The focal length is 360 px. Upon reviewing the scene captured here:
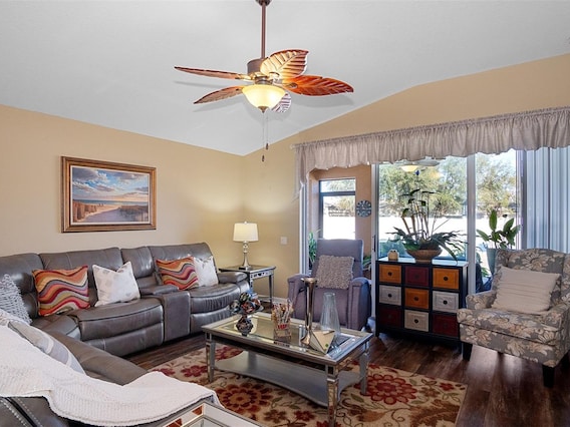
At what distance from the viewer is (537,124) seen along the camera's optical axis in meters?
3.47

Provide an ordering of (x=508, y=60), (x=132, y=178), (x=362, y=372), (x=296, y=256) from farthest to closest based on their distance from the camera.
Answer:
1. (x=296, y=256)
2. (x=132, y=178)
3. (x=508, y=60)
4. (x=362, y=372)

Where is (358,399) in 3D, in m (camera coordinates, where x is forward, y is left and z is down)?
(2.65, -0.55, 1.38)

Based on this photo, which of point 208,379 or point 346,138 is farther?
point 346,138

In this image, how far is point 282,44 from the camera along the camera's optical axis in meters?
3.14

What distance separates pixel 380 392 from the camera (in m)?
2.75

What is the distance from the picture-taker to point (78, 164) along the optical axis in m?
3.99

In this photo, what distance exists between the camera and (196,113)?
4.40 metres

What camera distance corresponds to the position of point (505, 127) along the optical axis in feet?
11.9

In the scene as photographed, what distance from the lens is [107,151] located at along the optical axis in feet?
13.9

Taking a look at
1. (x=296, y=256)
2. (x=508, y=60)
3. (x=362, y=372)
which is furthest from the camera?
(x=296, y=256)

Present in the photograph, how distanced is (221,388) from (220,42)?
111 inches

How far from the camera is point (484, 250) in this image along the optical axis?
13.3ft

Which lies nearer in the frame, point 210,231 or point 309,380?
point 309,380

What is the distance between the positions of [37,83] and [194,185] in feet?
7.49

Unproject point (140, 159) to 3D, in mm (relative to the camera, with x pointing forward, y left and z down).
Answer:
(4575, 1799, -673)

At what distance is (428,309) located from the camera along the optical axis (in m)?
3.83

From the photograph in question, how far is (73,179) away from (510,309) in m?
4.60

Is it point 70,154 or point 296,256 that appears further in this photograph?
point 296,256

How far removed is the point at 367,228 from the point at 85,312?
13.0 ft

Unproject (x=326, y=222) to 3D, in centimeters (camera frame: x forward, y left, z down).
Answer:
(607, -71, 14)

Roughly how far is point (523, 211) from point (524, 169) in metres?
0.45

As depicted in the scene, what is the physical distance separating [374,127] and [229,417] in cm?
394
